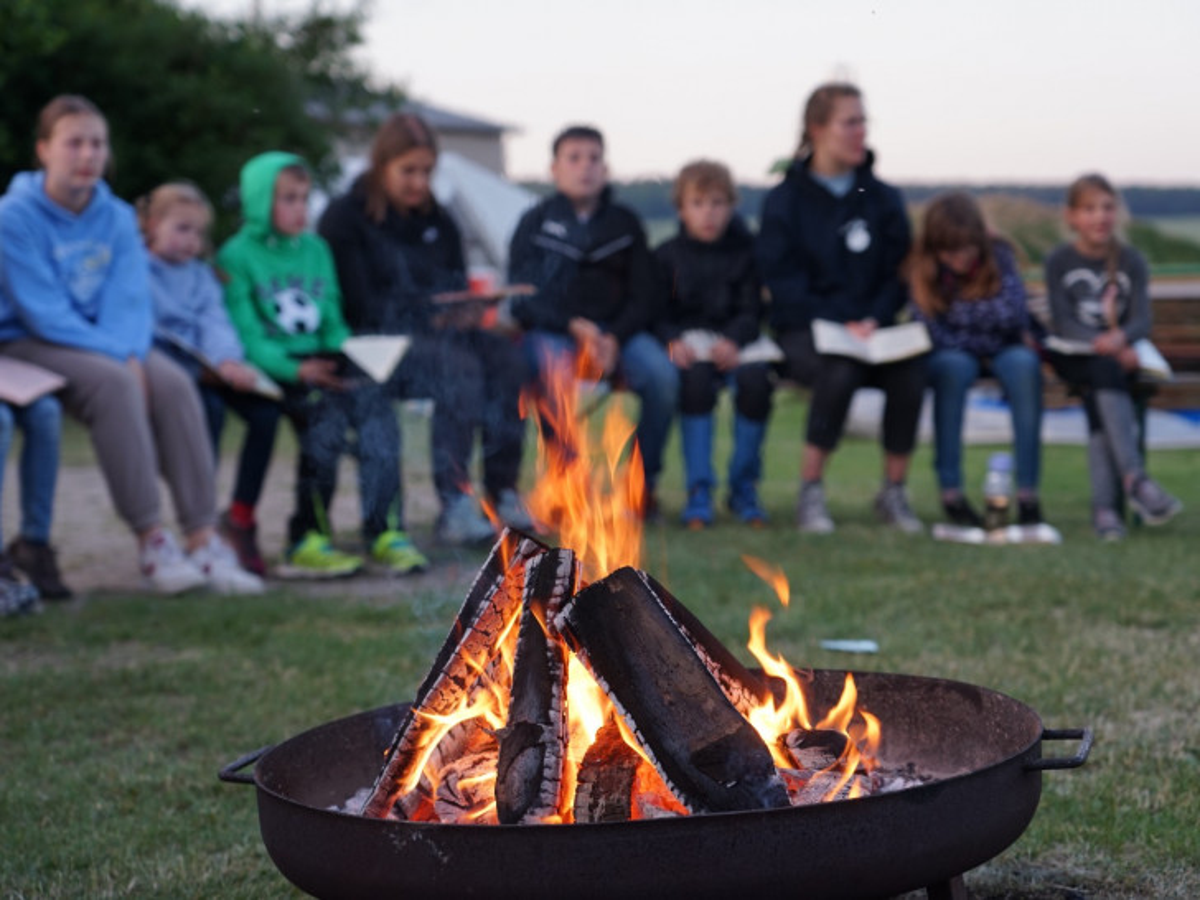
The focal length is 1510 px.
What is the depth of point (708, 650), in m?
2.600
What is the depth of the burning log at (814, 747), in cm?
257.0
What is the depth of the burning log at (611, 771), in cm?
232.8
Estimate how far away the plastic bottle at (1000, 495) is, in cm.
725.0
